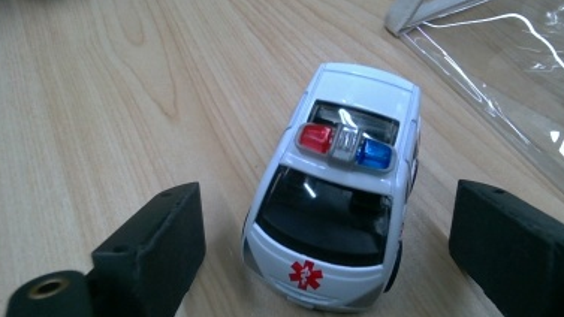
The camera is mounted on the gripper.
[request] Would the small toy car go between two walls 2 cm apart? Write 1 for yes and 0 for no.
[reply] 0
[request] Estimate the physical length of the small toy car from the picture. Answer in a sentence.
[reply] The longest side of the small toy car is approximately 6.9 cm.
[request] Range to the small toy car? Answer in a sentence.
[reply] In camera coordinates, the small toy car has a depth of 8.1 cm.
